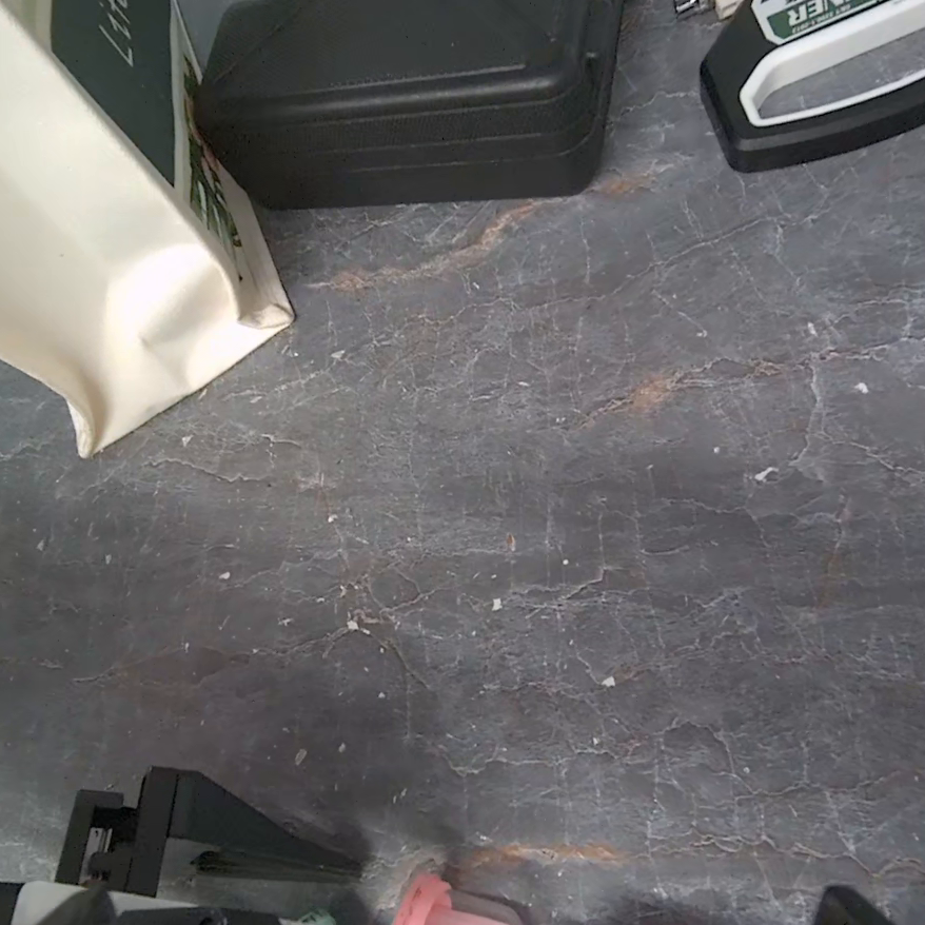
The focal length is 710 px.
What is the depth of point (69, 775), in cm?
32.7
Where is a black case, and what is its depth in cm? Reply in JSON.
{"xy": [411, 77], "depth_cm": 29.6}
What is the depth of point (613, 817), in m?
0.254
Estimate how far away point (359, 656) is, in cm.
30.0
